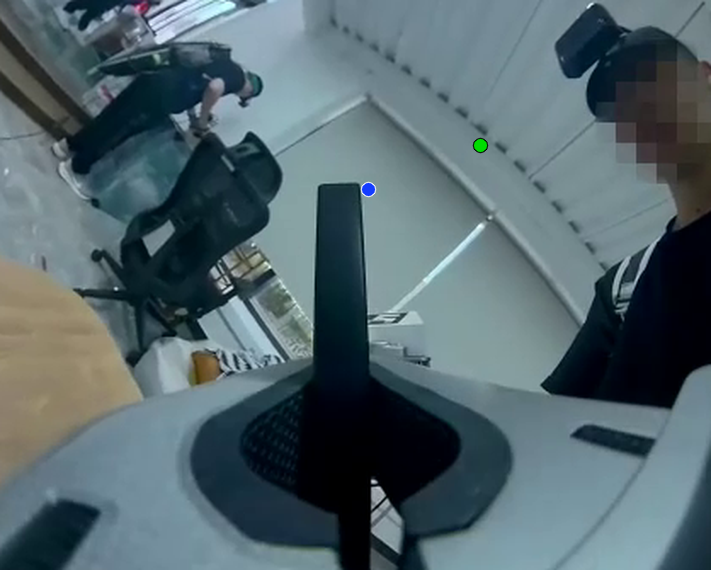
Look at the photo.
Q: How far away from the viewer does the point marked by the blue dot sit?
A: 7.0 ft
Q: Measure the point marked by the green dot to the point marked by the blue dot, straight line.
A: 3.6 ft
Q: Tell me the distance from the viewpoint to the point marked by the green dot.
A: 6.4 ft
